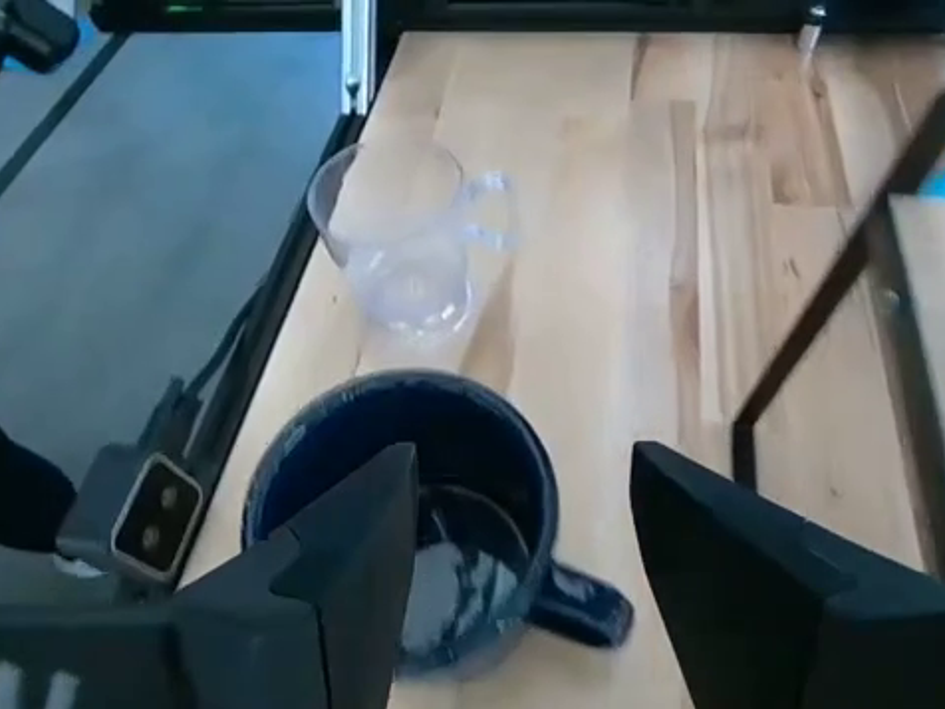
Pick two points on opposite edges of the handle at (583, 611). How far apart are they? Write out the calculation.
True size ≈ 2.2 cm
Endpoints: (572, 640), (597, 577)
Size in pixels = √((597 - 572)² + (640 - 577)²) = 68 px
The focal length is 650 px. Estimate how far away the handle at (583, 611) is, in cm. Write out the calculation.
Depth = focal length × true size / size in pixels = 650 × 2.2 / 68 = 21.0 cm
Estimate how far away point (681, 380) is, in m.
0.319
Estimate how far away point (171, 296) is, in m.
1.511
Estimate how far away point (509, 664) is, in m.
0.257
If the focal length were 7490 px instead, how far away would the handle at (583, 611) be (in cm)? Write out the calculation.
Depth = focal length × true size / size in pixels = 7490 × 2.2 / 68 = 242.3 cm
